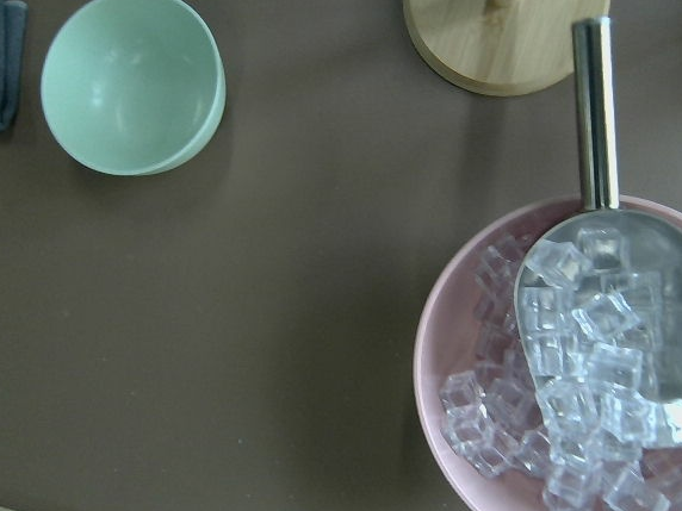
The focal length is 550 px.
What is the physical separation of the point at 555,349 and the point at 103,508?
1.164 feet

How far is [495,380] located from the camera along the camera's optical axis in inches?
13.78

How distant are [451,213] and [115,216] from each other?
265 millimetres

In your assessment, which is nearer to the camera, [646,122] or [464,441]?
[464,441]

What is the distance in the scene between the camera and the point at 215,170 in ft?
1.43

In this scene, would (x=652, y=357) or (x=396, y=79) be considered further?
(x=396, y=79)

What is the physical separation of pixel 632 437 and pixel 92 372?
37.9cm

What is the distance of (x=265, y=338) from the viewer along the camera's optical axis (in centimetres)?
42.0

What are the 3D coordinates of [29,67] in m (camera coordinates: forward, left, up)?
(0.467, 0.263, 0.159)

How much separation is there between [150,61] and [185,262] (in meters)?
0.16

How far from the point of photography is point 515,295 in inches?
11.76

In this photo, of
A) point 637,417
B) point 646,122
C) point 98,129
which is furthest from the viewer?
point 98,129

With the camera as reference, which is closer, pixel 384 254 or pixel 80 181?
pixel 384 254

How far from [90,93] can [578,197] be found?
35.9 cm

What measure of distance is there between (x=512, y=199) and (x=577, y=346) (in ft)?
0.45

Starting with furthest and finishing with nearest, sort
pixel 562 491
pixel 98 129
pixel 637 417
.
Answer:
pixel 98 129, pixel 562 491, pixel 637 417

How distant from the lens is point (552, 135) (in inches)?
15.76

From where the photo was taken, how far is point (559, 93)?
40.2 cm

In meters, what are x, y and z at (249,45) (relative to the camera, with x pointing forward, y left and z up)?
(0.440, 0.073, 0.168)

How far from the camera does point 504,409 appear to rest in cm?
34.0

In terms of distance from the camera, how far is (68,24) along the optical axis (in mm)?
398

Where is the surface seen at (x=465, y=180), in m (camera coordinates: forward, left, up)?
(0.407, -0.093, 0.056)

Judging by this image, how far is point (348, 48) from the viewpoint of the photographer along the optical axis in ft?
1.40
